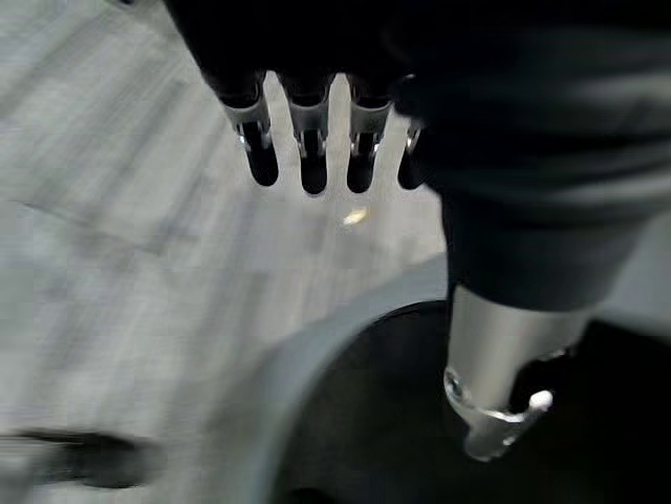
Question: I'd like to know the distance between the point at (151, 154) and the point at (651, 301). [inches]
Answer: 31.1

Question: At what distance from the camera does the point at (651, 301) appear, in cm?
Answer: 15.7

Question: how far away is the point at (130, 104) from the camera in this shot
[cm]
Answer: 70.0

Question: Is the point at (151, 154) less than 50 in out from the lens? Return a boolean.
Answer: True

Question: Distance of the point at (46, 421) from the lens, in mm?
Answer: 440

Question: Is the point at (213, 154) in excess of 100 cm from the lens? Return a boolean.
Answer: False

